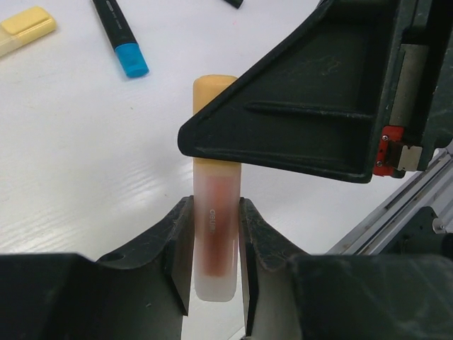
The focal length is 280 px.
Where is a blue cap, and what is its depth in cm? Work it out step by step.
Pixel: (131, 58)
Edges: (124, 44), (139, 77)
Apparent size = √((139 − 124)² + (77 − 44)²) = 36 px
Physical size ≈ 3.6 cm
Depth = focal length × physical size ÷ apparent size = 280 × 3.6 ÷ 36 = 28.0 cm
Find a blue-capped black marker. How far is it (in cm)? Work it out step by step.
Pixel: (123, 42)
Edges: (110, 41), (131, 31)
Apparent size = √((131 − 110)² + (41 − 31)²) = 23 px
Physical size ≈ 2.5 cm
Depth = focal length × physical size ÷ apparent size = 280 × 2.5 ÷ 23 = 30.4 cm
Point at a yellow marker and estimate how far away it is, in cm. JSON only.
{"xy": [33, 23], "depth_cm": 26.0}
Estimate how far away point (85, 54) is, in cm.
28.8
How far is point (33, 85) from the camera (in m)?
0.261
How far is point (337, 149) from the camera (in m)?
0.108
